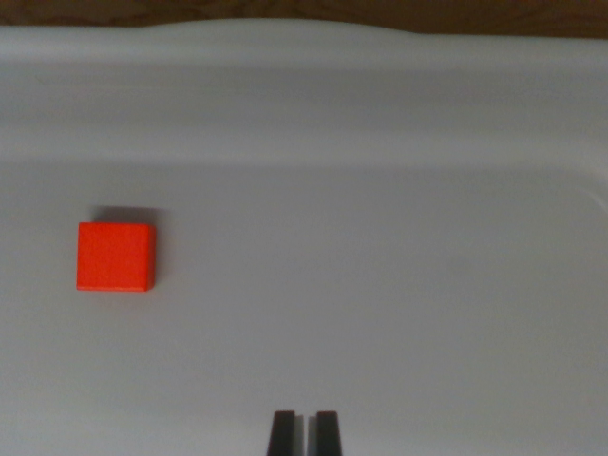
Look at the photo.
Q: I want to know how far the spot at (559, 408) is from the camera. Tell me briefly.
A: That's 40.1 centimetres.
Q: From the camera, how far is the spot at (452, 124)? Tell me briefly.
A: 38.7 centimetres or so.
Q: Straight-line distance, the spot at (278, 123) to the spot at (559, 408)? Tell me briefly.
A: It's about 27.5 centimetres.
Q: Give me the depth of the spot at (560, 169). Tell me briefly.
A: 40.4 centimetres.
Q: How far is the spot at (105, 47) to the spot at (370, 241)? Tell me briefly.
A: It comes to 21.3 centimetres.
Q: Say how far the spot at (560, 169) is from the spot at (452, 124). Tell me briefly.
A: About 8.5 centimetres, straight-line.
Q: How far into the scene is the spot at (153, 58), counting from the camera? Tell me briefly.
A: About 37.1 centimetres from the camera.
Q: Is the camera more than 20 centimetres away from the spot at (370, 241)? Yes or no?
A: yes
